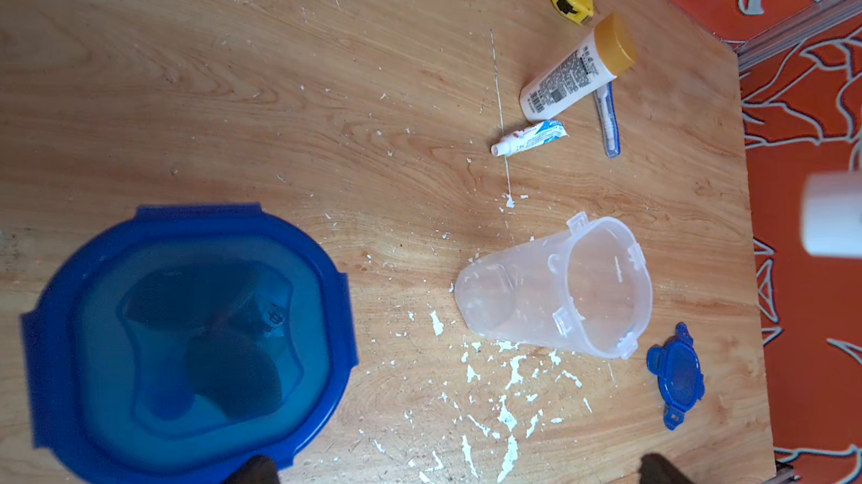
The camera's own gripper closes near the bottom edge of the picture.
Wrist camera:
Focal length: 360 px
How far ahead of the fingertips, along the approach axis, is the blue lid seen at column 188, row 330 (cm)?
Approximately 2.9 cm.

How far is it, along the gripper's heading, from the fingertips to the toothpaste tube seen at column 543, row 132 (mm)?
The toothpaste tube seen at column 543, row 132: 332 mm.

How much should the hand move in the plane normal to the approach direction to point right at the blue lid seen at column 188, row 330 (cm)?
The in-plane displacement from the gripper axis to the blue lid seen at column 188, row 330 amounts to 8.3 cm left and 2.2 cm up.

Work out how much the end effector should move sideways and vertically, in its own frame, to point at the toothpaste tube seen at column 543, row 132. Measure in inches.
It's 3.5 in right and 1.4 in up in the gripper's frame.

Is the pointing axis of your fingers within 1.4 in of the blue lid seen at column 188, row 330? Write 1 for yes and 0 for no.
0

